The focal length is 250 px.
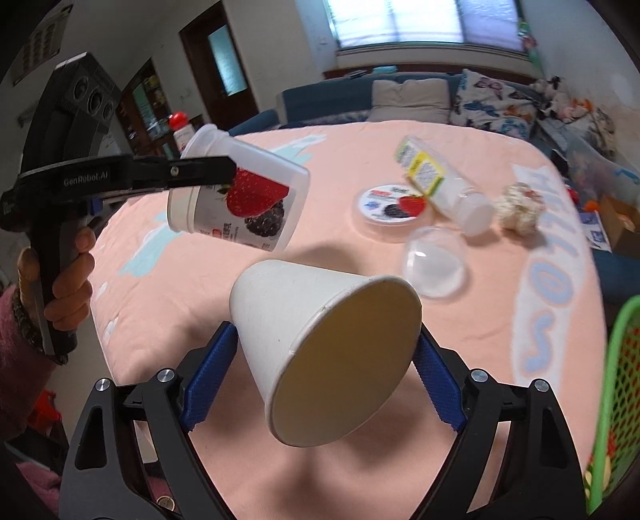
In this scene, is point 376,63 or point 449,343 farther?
point 376,63

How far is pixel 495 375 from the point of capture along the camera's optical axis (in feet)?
0.406

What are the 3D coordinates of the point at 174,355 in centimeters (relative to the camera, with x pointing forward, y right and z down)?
(19.5, -14.4, 9.4)

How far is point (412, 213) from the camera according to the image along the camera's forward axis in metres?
0.237

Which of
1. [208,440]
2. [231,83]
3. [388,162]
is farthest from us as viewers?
[231,83]

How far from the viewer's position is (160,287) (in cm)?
27.7

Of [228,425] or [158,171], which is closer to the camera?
[158,171]

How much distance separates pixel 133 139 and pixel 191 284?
5261 millimetres

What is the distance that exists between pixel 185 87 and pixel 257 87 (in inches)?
50.29

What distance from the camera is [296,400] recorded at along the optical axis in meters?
0.070

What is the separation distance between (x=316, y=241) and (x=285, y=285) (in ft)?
0.574

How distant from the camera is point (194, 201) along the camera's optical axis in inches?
5.65

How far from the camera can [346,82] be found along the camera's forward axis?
63.98 inches

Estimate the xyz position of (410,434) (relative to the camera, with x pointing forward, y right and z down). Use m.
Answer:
(0.115, 0.053, 0.107)

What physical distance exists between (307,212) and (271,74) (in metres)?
2.428

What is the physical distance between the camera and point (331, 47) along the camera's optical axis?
6.174 feet

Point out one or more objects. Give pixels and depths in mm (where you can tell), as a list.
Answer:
- yellow-label bottle (440, 184): 217 mm
- pink tablecloth (459, 320): 162 mm
- white paper cup (320, 348)

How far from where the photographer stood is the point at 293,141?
56.6cm
